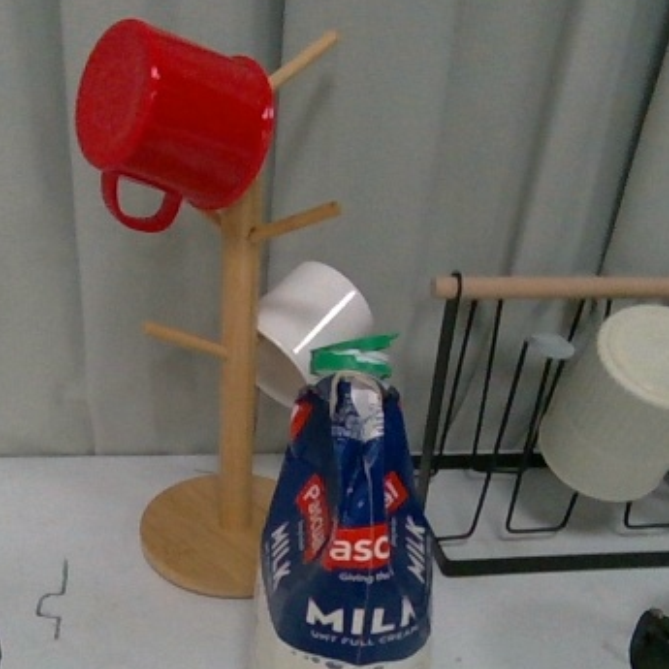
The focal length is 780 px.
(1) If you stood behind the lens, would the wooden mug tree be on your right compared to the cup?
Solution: no
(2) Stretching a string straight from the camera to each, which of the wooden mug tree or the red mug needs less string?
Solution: the red mug
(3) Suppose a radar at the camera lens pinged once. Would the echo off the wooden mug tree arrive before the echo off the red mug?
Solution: no
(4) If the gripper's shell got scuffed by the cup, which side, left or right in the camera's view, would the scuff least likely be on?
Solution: left
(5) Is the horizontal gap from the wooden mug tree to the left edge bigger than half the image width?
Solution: no
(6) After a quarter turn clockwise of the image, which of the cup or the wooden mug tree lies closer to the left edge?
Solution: the wooden mug tree
